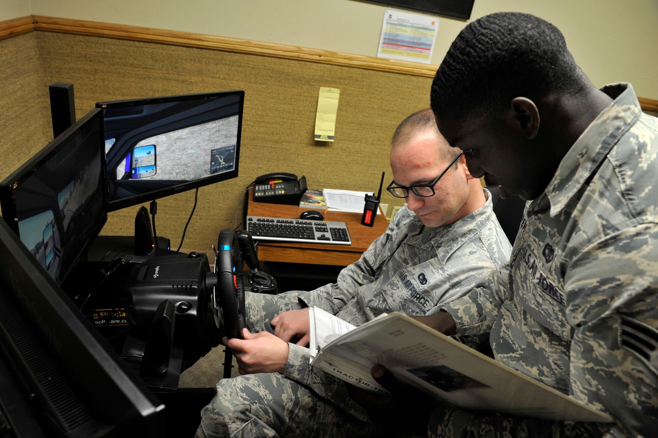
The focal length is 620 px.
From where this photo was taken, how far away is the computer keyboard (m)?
2.45 meters

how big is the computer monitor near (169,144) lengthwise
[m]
0.49 meters

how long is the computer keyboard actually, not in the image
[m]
0.40 meters

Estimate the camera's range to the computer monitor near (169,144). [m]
2.17 meters

